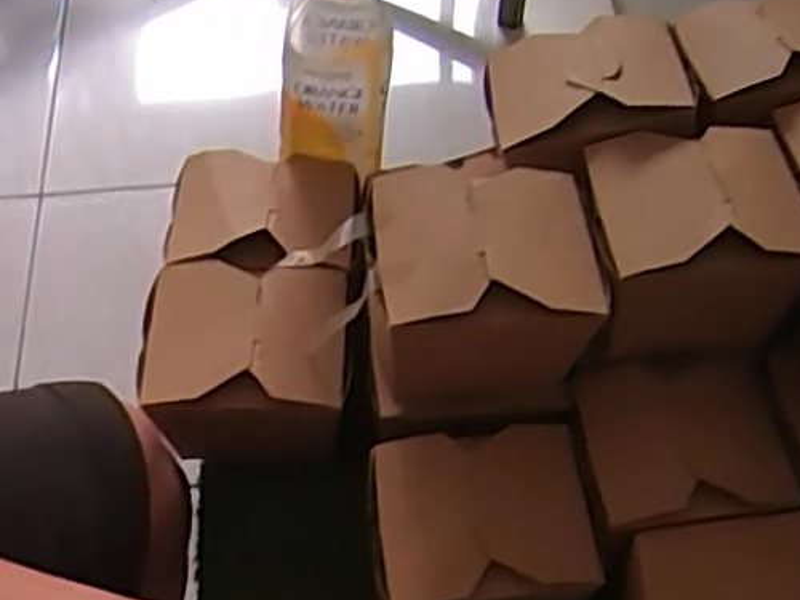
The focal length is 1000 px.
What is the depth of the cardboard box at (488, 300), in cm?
47.7
